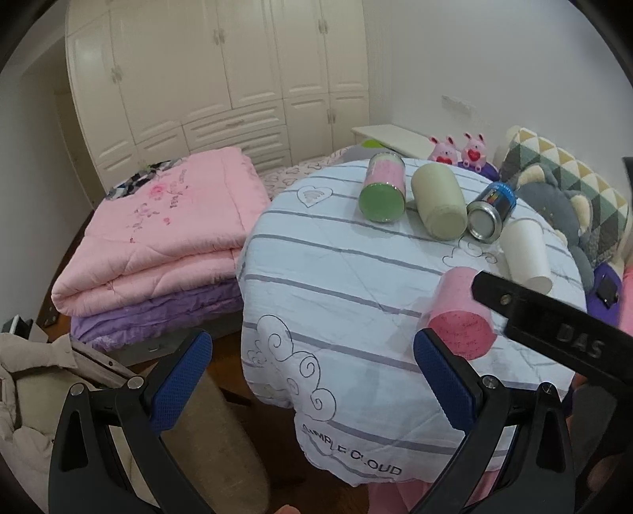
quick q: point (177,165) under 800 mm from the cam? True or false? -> false
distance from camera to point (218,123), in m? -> 1.525 m
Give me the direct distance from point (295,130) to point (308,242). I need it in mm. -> 1804 mm
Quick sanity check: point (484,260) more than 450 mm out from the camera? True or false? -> false
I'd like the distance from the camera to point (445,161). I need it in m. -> 0.686 m
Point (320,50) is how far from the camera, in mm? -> 1392 mm
